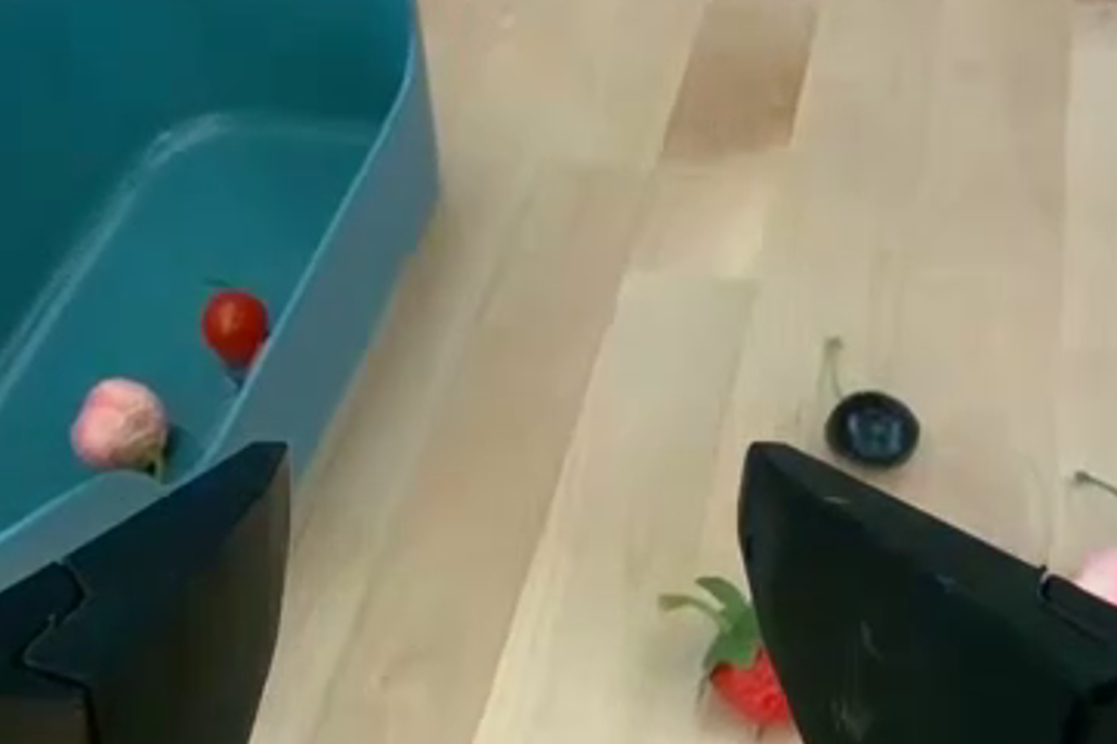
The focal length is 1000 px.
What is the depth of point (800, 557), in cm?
8.9
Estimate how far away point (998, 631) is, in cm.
6.5
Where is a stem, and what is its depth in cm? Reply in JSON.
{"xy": [1084, 480], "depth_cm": 28.4}
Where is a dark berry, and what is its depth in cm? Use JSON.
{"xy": [871, 421], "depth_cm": 29.0}
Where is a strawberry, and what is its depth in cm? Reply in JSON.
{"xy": [742, 680], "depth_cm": 25.3}
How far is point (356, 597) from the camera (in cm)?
32.0
